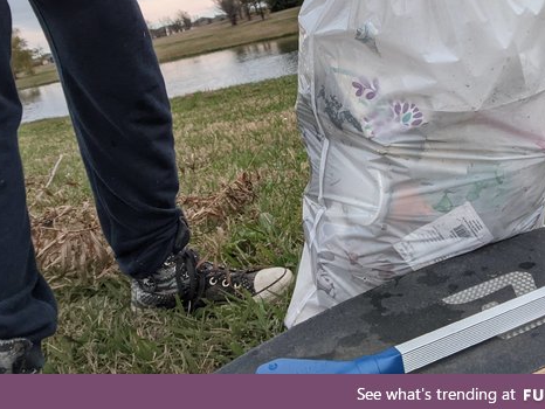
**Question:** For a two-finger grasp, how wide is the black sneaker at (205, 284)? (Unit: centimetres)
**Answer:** Roughly 9.2 centimetres.

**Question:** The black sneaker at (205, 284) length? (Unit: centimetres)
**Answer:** It's 27.0 centimetres long.

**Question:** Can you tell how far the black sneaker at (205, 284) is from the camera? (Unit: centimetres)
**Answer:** 147.7 centimetres, roughly.

